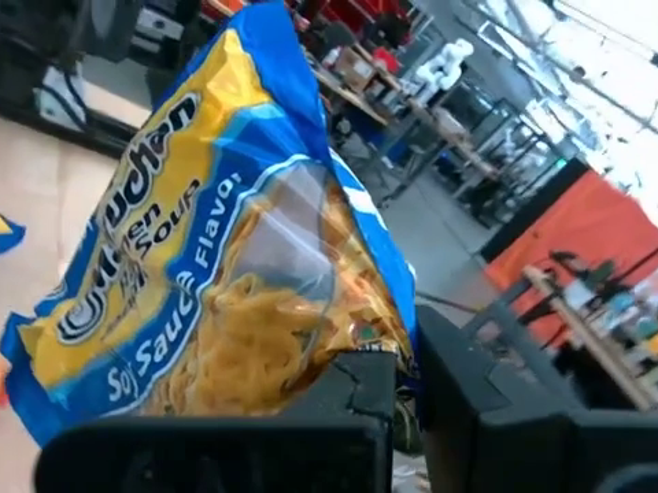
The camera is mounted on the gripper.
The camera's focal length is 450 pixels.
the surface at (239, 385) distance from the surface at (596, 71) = 17.3 ft.
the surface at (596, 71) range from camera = 14.0 ft.
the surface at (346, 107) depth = 12.5 ft.
